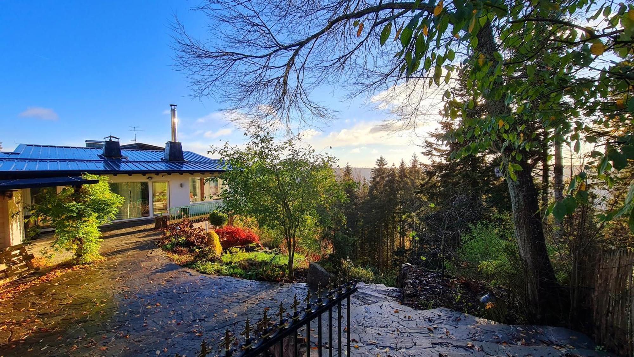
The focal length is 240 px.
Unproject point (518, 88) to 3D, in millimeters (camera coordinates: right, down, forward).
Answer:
(1845, -822, 2223)

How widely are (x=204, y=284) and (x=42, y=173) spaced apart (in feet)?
25.6

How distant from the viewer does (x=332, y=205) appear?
761 cm

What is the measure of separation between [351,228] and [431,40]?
20581mm

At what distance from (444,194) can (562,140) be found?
11.2 m

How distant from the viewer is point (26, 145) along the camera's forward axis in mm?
12227

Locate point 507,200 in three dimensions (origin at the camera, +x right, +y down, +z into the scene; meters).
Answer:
(7.61, 0.89, 9.72)

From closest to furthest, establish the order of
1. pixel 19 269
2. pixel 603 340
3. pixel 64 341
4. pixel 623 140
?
pixel 623 140 < pixel 603 340 < pixel 64 341 < pixel 19 269

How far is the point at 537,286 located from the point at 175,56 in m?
6.84

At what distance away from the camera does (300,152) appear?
639 cm

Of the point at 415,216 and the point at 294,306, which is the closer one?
the point at 294,306

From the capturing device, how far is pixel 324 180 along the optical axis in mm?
6688

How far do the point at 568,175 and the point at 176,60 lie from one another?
21.0 ft

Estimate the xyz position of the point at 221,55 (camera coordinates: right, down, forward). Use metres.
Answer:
(-1.71, -2.21, 4.34)

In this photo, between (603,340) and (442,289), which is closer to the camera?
(603,340)

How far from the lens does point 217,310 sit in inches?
183

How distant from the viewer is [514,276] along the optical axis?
4.12 m

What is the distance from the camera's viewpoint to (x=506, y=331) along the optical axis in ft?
11.3

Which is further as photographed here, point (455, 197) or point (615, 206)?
point (455, 197)

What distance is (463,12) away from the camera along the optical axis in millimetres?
1046

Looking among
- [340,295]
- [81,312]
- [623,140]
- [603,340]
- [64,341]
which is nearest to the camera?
[623,140]

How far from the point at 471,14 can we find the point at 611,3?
5.78ft

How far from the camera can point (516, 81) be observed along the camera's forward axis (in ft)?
7.42
